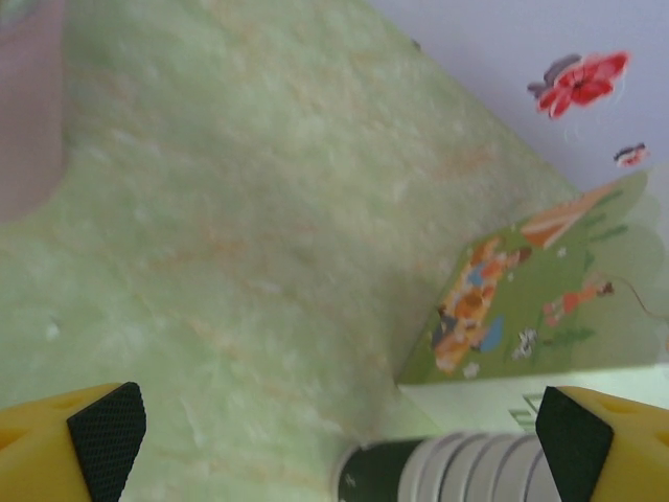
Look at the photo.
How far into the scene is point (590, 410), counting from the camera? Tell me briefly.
7.6 centimetres, roughly.

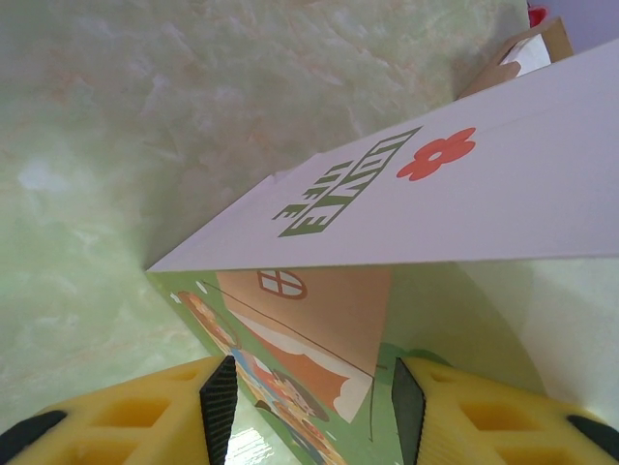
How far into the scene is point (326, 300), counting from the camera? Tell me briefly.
11.3 centimetres, roughly.

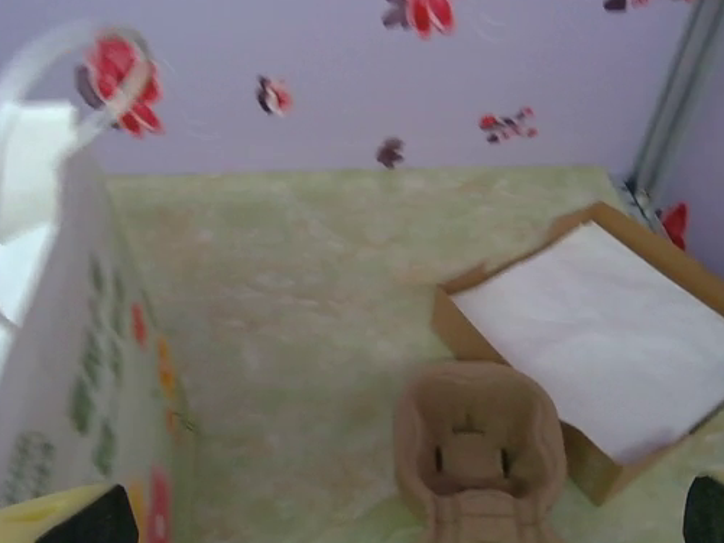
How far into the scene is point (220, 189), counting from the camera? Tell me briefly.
65.9 centimetres, roughly.

